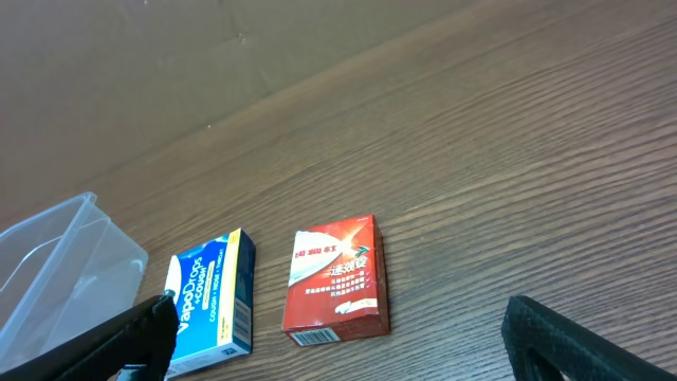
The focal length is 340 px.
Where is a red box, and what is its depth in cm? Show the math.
Position in the image: (332, 280)
Edge pixels: (325, 224), (339, 341)
Size in the image = √((339 − 325)² + (341 − 224)²) = 118 px
Physical size ≈ 9.1 cm
Distance = focal length × physical size / size in the image = 340 × 9.1 / 118 = 26.2 cm
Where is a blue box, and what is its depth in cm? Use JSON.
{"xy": [212, 291], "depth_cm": 29.0}
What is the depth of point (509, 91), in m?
0.369
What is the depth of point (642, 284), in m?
0.200
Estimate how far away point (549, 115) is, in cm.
32.3
